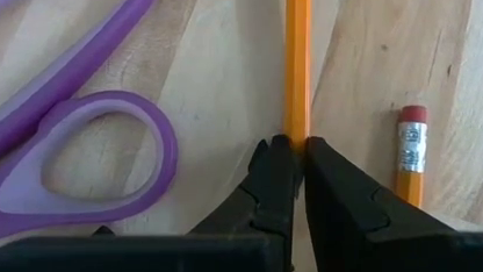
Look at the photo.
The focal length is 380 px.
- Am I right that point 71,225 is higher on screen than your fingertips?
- No.
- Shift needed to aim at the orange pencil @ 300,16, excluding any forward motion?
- About 0.1 centimeters left and 3.8 centimeters up.
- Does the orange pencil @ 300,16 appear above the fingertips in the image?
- Yes.
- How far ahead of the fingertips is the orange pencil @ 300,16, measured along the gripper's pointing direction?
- 1.7 centimeters more.
